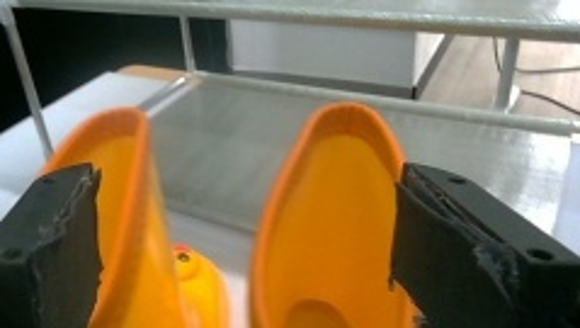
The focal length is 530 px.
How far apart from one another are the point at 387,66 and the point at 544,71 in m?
0.637

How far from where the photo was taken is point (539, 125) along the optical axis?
570mm

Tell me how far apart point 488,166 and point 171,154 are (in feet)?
1.020

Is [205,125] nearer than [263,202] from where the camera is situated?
No

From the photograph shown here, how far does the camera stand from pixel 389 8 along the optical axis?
32.1 cm

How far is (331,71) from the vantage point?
6.836ft

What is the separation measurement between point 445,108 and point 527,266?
554mm

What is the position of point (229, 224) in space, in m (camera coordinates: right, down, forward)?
(-0.055, 0.054, 0.463)

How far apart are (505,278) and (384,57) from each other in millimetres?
1962

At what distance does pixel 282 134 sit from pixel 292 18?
255 mm

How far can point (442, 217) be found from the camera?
8.9 cm

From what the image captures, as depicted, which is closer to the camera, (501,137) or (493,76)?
(501,137)

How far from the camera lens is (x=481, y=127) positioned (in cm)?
57.4

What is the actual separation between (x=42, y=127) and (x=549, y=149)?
495 mm

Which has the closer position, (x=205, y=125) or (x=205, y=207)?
(x=205, y=207)

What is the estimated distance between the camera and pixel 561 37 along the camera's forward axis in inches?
11.09

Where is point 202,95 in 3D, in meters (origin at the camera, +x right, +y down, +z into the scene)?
(-0.114, -0.088, 0.674)

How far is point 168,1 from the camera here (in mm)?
385

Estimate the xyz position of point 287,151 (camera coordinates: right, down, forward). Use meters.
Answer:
(-0.005, -0.013, 0.554)

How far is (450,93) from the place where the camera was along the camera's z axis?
6.839 feet

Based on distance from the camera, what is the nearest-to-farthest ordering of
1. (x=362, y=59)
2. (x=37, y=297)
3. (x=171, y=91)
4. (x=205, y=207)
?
(x=37, y=297) → (x=205, y=207) → (x=171, y=91) → (x=362, y=59)

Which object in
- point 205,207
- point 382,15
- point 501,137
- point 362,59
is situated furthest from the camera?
point 362,59

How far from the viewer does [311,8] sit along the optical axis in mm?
338
